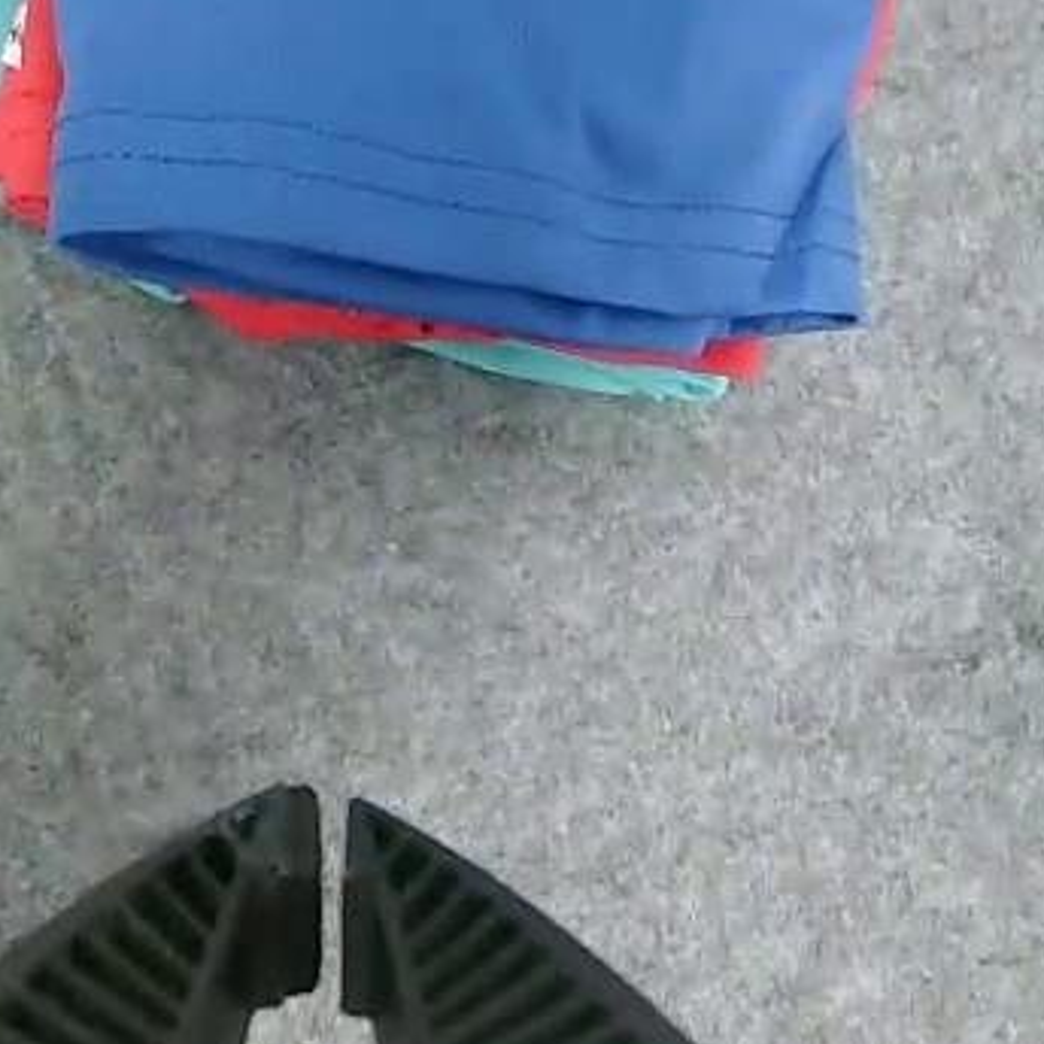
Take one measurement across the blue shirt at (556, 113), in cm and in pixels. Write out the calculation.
Real size: about 13.0 cm
Edges: (62, 113), (845, 113)
Size in the image = 845 - 62 = 783 px
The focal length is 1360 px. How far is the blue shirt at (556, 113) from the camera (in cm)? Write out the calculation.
Distance from the camera = focal length * real size / size in the image = 1360 * 13.0 / 783 = 22.6 cm
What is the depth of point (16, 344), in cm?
25.0
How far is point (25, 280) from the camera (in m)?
0.250
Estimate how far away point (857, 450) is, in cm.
30.3
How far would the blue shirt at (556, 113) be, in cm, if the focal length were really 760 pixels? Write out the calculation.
Distance from the camera = focal length * real size / size in the image = 760 * 13.0 / 783 = 12.6 cm
